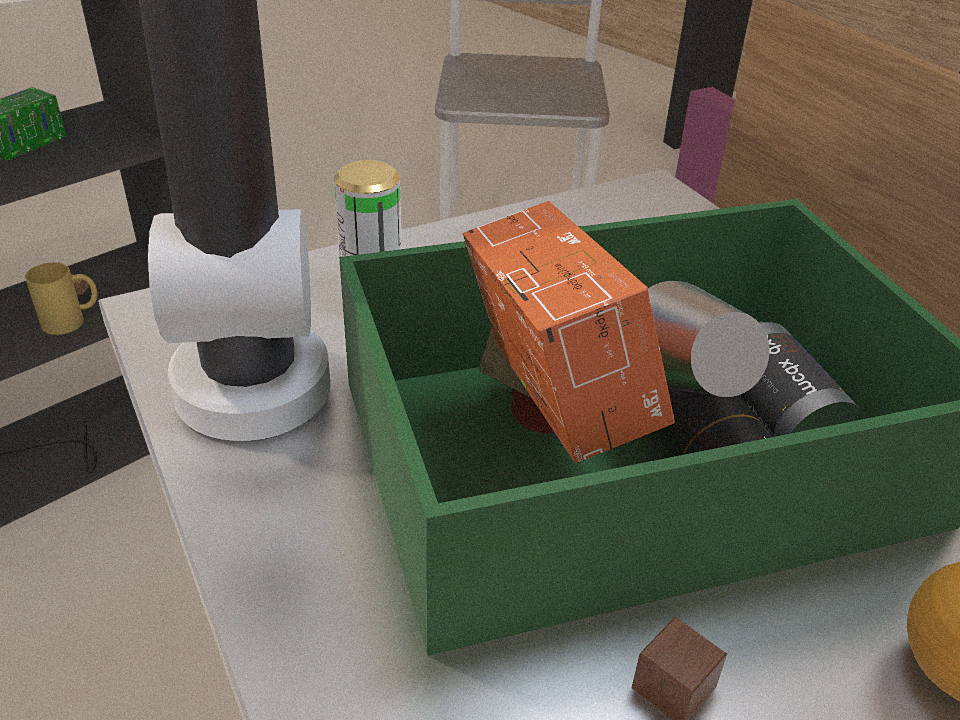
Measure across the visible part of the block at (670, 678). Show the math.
Actual span: about 4.7 cm
Opposite edges: (652, 703), (703, 637)
Span in pixels = sqrt((703 - 652)^2 + (703 - 637)^2) = 83 px
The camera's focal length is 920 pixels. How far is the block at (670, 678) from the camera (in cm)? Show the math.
Depth = focal length * actual span / span in pixels = 920 * 4.7 / 83 = 52.1 cm
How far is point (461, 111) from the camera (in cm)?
227.0
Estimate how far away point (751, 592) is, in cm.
58.7
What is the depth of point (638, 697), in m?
0.526
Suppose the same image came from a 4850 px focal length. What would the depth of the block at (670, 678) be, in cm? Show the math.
Depth = focal length * actual span / span in pixels = 4850 * 4.7 / 83 = 274.6 cm
